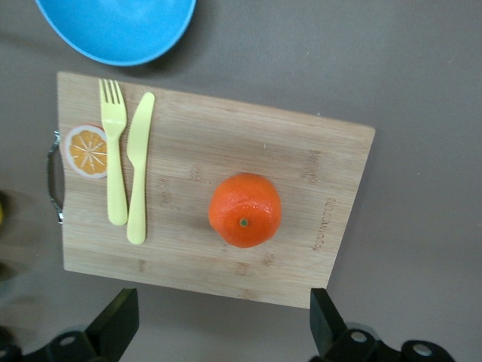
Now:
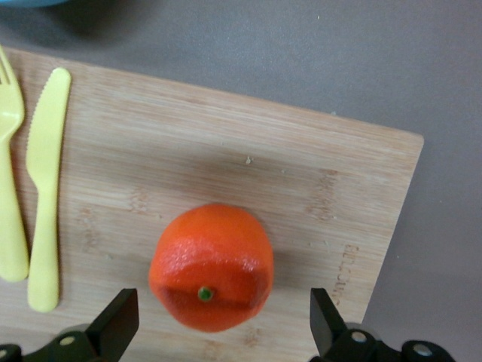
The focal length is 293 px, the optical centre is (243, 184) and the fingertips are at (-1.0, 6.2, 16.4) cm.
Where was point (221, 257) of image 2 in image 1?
[252, 203]
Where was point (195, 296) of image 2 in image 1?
[238, 223]
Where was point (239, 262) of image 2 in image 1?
[261, 205]
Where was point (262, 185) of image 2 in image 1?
[273, 161]
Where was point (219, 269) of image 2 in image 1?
[251, 209]
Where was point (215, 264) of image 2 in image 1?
[248, 206]
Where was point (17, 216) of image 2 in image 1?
[122, 184]
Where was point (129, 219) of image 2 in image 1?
[189, 185]
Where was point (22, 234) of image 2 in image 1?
[125, 195]
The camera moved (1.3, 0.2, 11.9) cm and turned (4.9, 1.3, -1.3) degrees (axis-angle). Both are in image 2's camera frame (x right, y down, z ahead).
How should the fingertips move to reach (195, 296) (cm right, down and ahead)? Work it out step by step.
Match in image 1: (238, 223)
Lens distortion: small
Corrected for the turn = (238, 223) rotated by (-4.9, -1.3, 1.3) degrees = (230, 249)
Disparity in y = 249 - 296 = -47 px
Pixels from centre = 249 - 184 = 65 px
Depth = (focal length * move down - pixels from centre * move ahead) / disparity = (293 * 0.2 - 65 * 11.9) / (-47) = (58.6 - 773.5) / (-47) = -714.9 / (-47) = 15.2 cm
Right of the camera = (x - centre x) * depth / focal length = (195 - 243) * 15.2 / 293 = -2.5 cm
Down from the camera = (y - centre y) * depth / focal length = (296 - 184) * 15.2 / 293 = 5.8 cm
From the fingertips = (right, down, depth) - fingertips = (-2.5, 5.8, 15.2) - (-1.0, 6.2, 16.4) = (-1.5, -0.4, -1.2) cm
Between the fingers? yes
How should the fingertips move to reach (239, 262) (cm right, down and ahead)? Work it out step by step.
Match in image 1: (261, 205)
Lens distortion: small
Corrected for the turn = (261, 205) rotated by (-4.9, -1.3, 1.3) degrees = (254, 231)
Disparity in y = 231 - 262 = -31 px
Pixels from centre = 231 - 184 = 47 px
Depth = (focal length * move down - pixels from centre * move ahead) / disparity = (293 * 0.2 - 47 * 11.9) / (-31) = (58.6 - 559.3) / (-31) = -500.7 / (-31) = 16.2 cm
Right of the camera = (x - centre x) * depth / focal length = (239 - 243) * 16.2 / 293 = -0.2 cm
Down from the camera = (y - centre y) * depth / focal length = (262 - 184) * 16.2 / 293 = 4.3 cm
From the fingertips = (right, down, depth) - fingertips = (-0.2, 4.3, 16.2) - (-1.0, 6.2, 16.4) = (0.8, -1.9, -0.2) cm
Between the fingers? no
